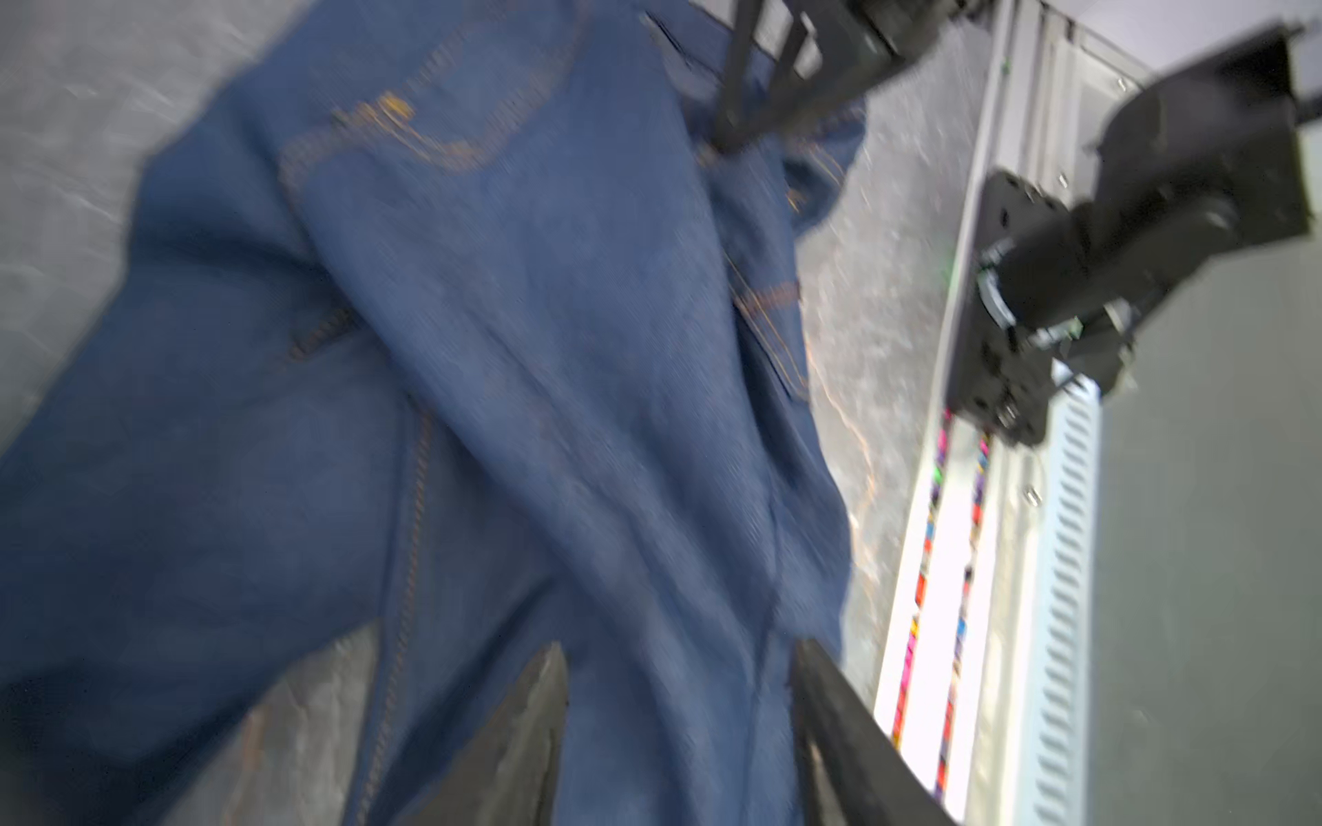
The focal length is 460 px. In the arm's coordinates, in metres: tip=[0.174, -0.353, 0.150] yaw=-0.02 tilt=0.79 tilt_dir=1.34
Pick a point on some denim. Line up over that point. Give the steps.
Denim: pixel (429, 397)
Where the gripper would land: (616, 629)
Error right in the image ≈ -0.069 m
Error up in the image ≈ 0.074 m
Image right, in the arm's axes = (cos(yaw), sin(yaw)) = (cos(-0.02), sin(-0.02)) = (1.000, -0.020)
Image up, in the arm's axes = (-sin(yaw), cos(yaw)) = (0.020, 1.000)
Move = error right × image right + error up × image up = -0.069 × (1.000, -0.020) + 0.074 × (0.020, 1.000) = (-0.068, 0.075) m
Target = tip + move = (0.174, -0.353) + (-0.068, 0.075) = (0.106, -0.278) m
Distance to move = √((-0.068)² + 0.075²) = 0.101 m
Lined up before moving (within 0.02 m)? 0.101 ≥ 0.02, so no
